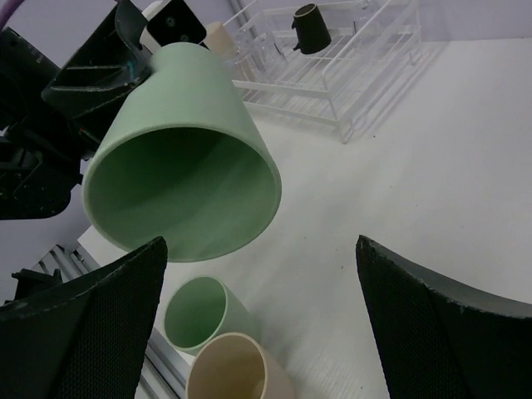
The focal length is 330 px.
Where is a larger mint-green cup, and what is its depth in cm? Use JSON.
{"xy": [181, 170], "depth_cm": 20.3}
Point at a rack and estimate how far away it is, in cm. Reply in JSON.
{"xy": [317, 93], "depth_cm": 49.0}
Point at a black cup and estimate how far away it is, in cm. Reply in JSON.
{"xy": [309, 24], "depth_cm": 65.1}
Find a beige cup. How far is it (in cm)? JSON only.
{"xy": [233, 367], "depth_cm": 32.3}
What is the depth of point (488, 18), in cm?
53.7
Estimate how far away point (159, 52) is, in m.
0.197
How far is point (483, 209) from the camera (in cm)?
37.8
